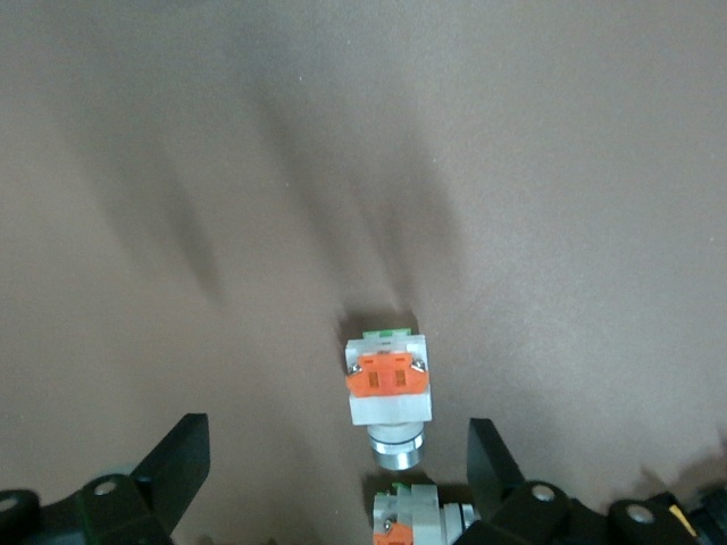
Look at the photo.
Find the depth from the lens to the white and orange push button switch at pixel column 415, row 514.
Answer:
About 221 millimetres.
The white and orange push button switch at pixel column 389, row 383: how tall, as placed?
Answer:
I'd say 30 millimetres.
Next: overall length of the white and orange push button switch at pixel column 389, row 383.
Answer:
My estimate is 66 millimetres.
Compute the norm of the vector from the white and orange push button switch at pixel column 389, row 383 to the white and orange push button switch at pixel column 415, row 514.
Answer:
Straight line: 80 millimetres.
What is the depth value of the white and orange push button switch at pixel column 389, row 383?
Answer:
Looks like 193 millimetres.
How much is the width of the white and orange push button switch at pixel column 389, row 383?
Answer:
Approximately 36 millimetres.
